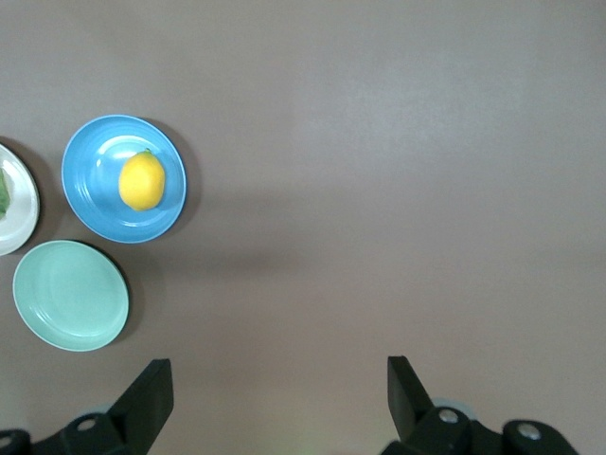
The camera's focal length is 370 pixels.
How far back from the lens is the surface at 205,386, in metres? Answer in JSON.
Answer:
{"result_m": 0.655}
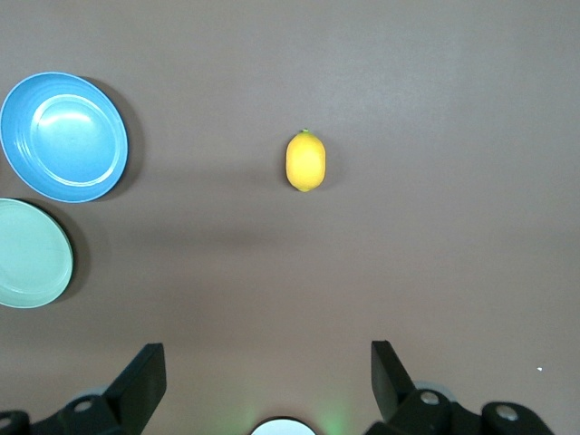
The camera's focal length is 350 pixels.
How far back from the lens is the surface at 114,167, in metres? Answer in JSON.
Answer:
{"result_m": 0.557}
